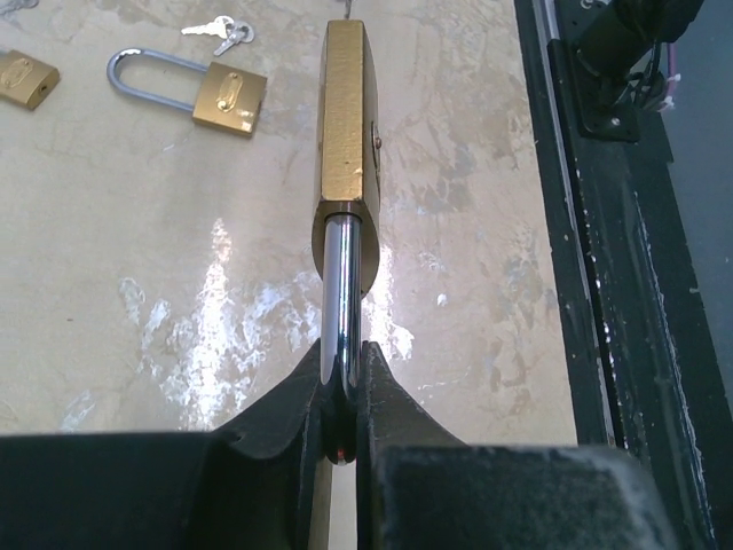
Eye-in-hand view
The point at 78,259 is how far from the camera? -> 0.289m
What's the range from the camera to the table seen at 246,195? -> 0.336m
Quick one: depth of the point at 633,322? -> 0.388m
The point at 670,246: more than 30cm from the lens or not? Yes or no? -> yes
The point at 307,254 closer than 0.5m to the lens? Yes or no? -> yes
